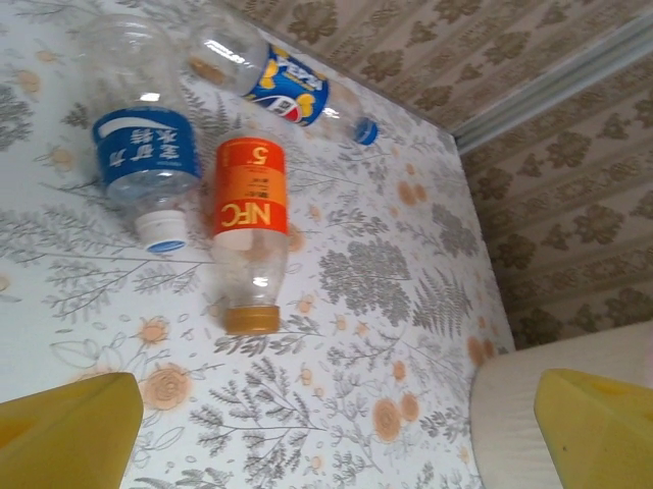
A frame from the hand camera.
Held at the same distance in front of a wrist camera, which would block more of the view, the dark blue label located at (291, 91) or the gold cap located at (257, 320)?
The dark blue label
If you moved straight from the lens to each object at the same pace, which trip, to the white cap located at (159, 228) or the dark blue label located at (291, 91), would be slower?
The dark blue label
Name the side of the gold cap located at (257, 320) where the blue-labelled bottle located at (144, 138) isn't, left or right.
Right
If the gold cap located at (257, 320) is struck on the side facing toward the blue-labelled bottle located at (144, 138), which way does it get knocked from the camera's view, left or right?
Right
Two claims: the white cap located at (159, 228) is to the left of the dark blue label located at (291, 91), or the white cap located at (159, 228) is to the right of the dark blue label located at (291, 91), from the camera's view. Which direction appears in the true claim: right or left?
Left
Which one is the better candidate to cover up the other by being placed over it, the white cap located at (159, 228) or the dark blue label located at (291, 91)?
The dark blue label
